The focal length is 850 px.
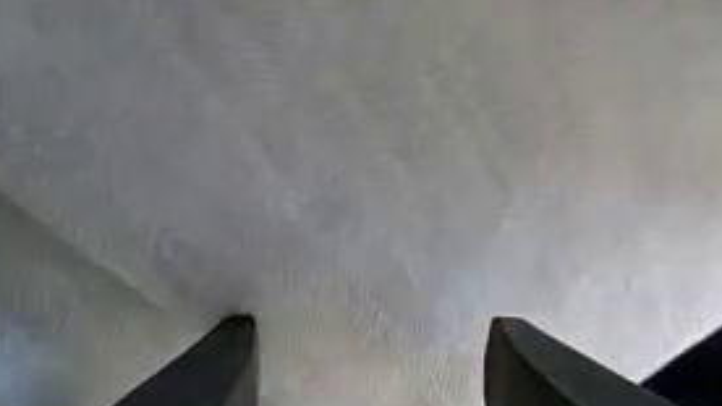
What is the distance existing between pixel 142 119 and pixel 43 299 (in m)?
0.028

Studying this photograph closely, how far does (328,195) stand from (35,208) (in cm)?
4.0

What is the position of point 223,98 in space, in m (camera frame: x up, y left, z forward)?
(0.013, 0.017, 0.103)

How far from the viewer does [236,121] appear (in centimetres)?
10.6

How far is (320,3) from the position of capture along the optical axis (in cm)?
10.3

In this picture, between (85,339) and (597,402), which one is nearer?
(597,402)

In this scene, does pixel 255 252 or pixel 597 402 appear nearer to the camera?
pixel 597 402

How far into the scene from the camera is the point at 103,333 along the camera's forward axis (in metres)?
0.112

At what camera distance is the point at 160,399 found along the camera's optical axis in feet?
0.252

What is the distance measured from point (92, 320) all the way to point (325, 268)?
34 millimetres

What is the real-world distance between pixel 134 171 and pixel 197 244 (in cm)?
1.4

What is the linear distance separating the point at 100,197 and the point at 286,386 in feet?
0.158

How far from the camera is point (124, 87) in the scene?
0.313ft

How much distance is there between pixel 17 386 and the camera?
0.350 ft

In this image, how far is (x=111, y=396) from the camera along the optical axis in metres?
0.116

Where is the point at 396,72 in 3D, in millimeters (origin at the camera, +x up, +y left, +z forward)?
(18, -4, 115)

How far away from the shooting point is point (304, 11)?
103 millimetres

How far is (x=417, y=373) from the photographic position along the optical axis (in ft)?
0.474

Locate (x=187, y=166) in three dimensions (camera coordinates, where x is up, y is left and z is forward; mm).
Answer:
(5, 22, 104)
